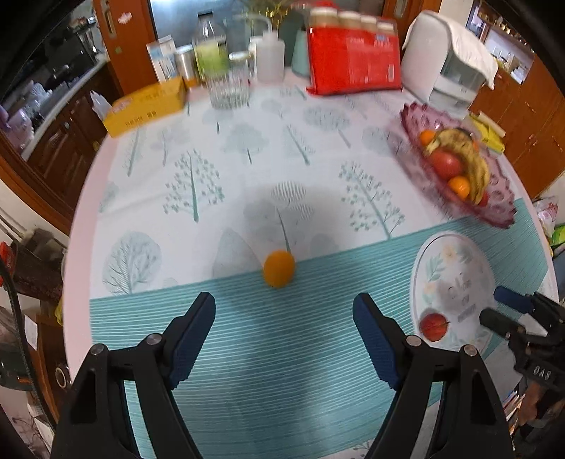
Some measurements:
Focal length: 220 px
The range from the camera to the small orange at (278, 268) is 8.0 inches.
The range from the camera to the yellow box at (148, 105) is 12.3 inches.
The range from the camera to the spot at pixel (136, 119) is 12.7 inches.
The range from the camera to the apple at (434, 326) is 7.1 inches.
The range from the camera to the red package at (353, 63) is 12.5 inches.
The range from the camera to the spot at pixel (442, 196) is 11.2 inches.
